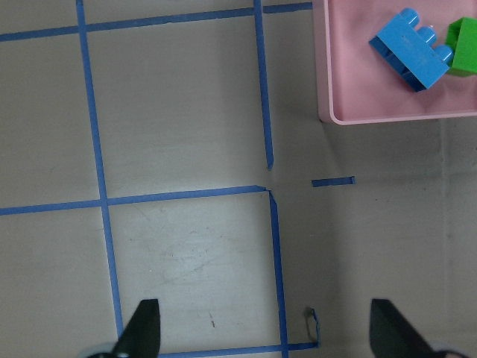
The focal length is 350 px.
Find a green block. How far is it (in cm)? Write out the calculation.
Location: (460, 40)
Endpoints: (461, 19), (461, 76)
Apparent size = 76 - 19 = 57 px
Physical size ~ 7.0 cm
Depth = focal length * physical size / apparent size = 350 * 7.0 / 57 = 43.0 cm
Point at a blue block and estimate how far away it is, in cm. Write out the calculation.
Location: (405, 48)
Endpoints: (388, 22), (440, 78)
Apparent size = sqrt((440 - 388)**2 + (78 - 22)**2) = 76 px
Physical size ~ 9.5 cm
Depth = focal length * physical size / apparent size = 350 * 9.5 / 76 = 43.8 cm
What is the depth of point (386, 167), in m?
0.482
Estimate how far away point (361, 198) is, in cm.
48.7
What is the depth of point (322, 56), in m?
0.409
